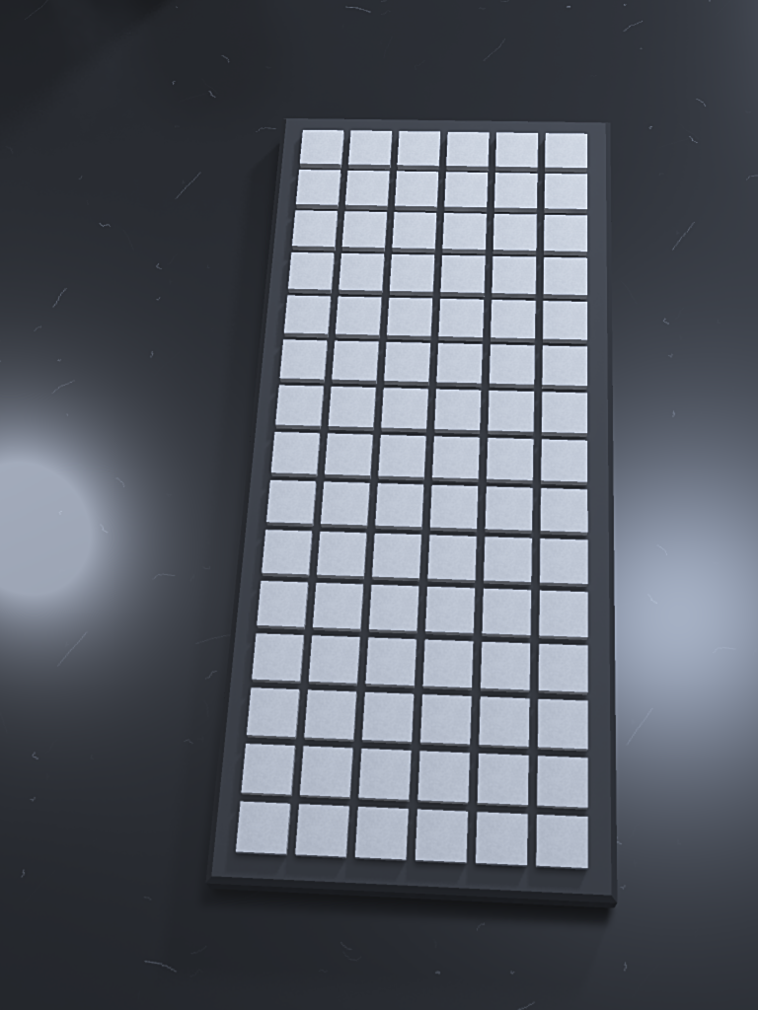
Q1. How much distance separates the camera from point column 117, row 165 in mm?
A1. 605mm

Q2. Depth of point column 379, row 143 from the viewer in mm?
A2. 583mm

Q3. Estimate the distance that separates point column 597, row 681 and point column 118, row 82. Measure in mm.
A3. 323mm

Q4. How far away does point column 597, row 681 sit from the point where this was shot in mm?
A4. 494mm

